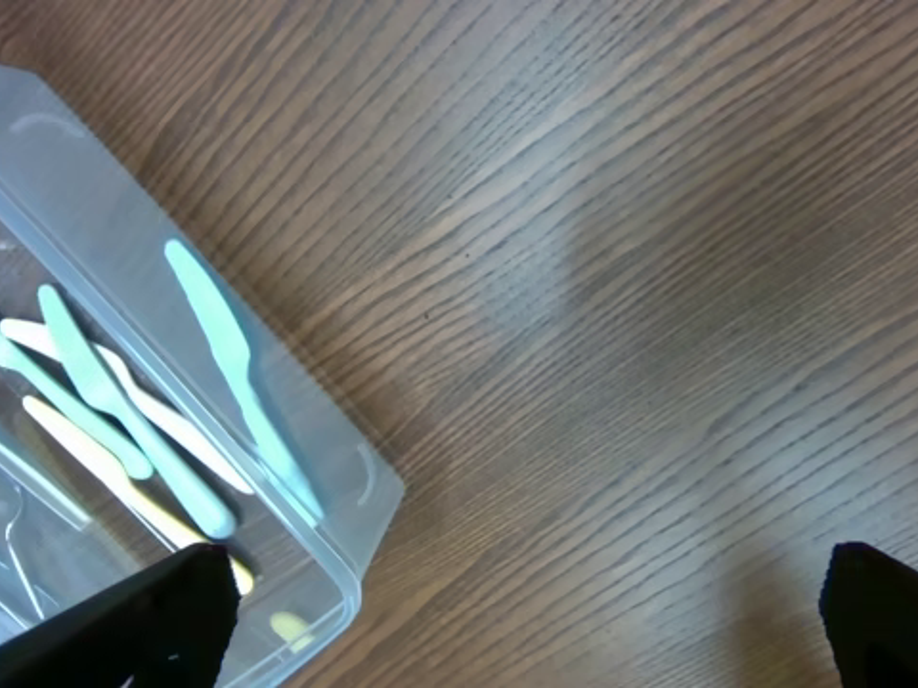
The gripper must shift which way to line up with the pale plastic utensil at pixel <25, 333>, left or right?
Left, that's it.
Along the approach axis only, how far from the fingertips to the pale plastic utensil at pixel <25, 333>, in mm?
Estimated 249 mm.
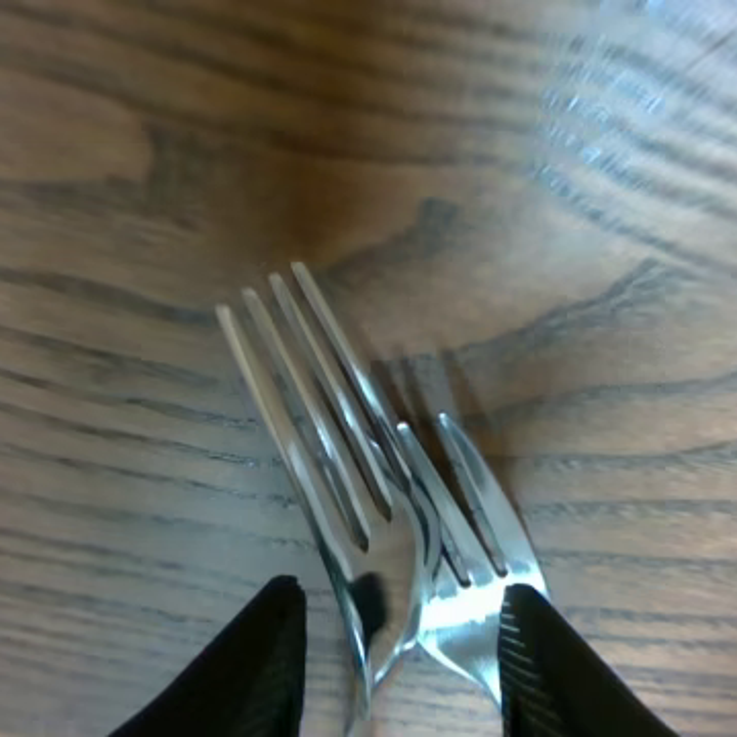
Along the approach axis only, how far from the fingertips to the metal fork at pixel <336, 447>, in mm?
Estimated 14 mm.
